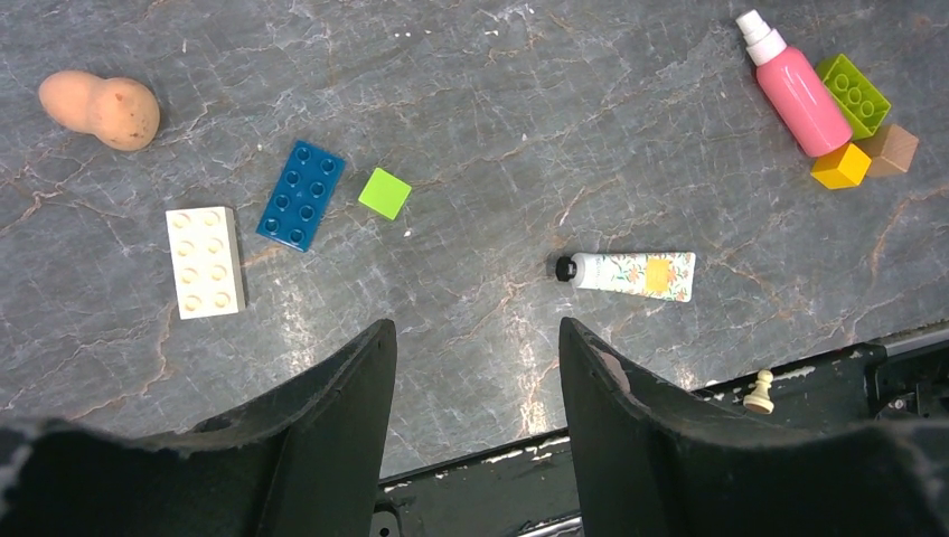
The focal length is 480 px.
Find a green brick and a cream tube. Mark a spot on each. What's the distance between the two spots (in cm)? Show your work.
Green brick: at (384, 196), depth ≈ 29.5 cm
Cream tube: at (647, 274), depth ≈ 35.1 cm
Difference across the image ≈ 18.6 cm
Depth difference = 35.1 - 29.5 = 5.6 cm
Distance = sqrt(difference across the image^2 + depth difference^2) = sqrt(18.6^2 + 5.6^2) = 19.4 cm
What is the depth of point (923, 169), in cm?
42.4
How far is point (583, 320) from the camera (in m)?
0.355
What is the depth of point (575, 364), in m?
0.121
